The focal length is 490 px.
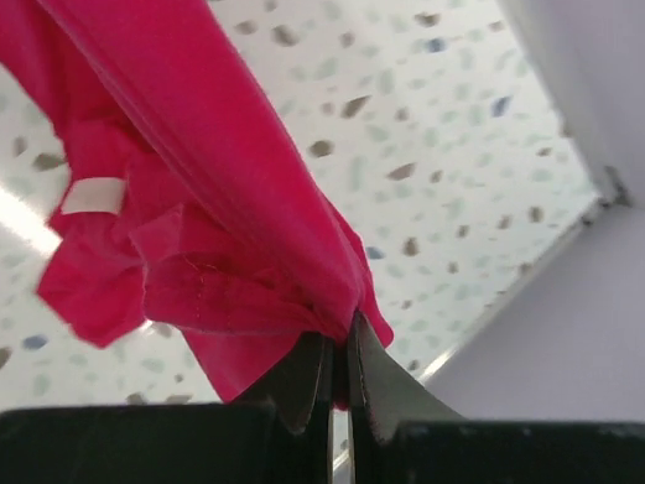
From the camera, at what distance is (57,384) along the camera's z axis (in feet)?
1.31

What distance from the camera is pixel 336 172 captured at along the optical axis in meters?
0.42

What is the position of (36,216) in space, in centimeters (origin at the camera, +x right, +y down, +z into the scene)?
(-20.8, -1.9, 36.2)

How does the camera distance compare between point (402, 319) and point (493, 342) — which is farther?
point (493, 342)

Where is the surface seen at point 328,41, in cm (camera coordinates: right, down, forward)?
(0.5, -16.0, 39.4)

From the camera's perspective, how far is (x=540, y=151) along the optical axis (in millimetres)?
487

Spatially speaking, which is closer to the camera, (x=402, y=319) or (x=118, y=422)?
(x=118, y=422)

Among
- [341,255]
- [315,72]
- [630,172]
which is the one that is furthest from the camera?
[630,172]

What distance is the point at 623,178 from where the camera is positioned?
1.760 feet

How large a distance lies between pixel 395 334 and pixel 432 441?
471 millimetres

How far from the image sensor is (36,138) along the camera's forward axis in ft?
1.15

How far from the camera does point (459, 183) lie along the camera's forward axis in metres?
0.47

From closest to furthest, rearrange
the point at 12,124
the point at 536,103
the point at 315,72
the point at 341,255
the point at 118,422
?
the point at 118,422, the point at 341,255, the point at 12,124, the point at 315,72, the point at 536,103

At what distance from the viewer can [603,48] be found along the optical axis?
42.8 cm

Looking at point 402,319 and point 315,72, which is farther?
point 402,319

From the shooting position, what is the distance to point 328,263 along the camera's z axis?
13.1cm

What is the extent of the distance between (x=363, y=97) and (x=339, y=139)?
1.59 inches

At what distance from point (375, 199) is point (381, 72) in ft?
0.36

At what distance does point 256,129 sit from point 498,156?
395mm

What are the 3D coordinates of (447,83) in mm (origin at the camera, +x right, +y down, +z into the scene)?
(112, -142, 436)

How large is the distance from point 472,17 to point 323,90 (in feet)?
0.50

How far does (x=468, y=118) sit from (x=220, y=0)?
23.6cm

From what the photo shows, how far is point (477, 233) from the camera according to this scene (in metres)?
0.49
